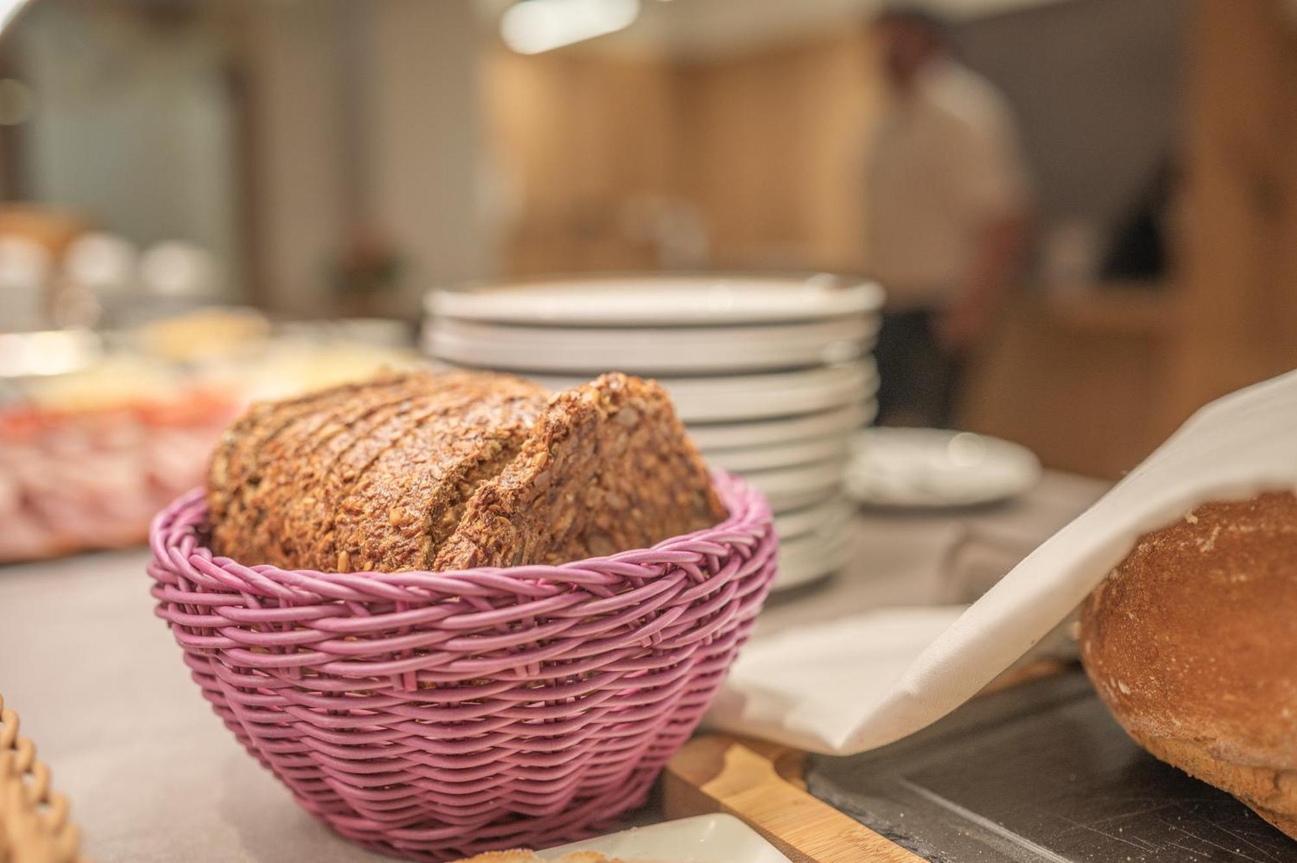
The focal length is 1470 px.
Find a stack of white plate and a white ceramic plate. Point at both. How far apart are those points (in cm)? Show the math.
Stack of white plate: at (708, 366), depth: about 64.7 cm
White ceramic plate: at (659, 302), depth: about 67.2 cm
Gap in the image plane: about 3.7 cm
Depth gap = 67.2 - 64.7 = 2.5 cm
Total distance = sqrt(gap in the image plane^2 + depth gap^2) = sqrt(3.7^2 + 2.5^2) = 4.5 cm
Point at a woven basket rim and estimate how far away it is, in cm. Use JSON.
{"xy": [673, 548], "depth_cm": 44.3}
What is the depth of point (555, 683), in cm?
43.1
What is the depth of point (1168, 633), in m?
0.460
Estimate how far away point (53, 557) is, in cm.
78.6
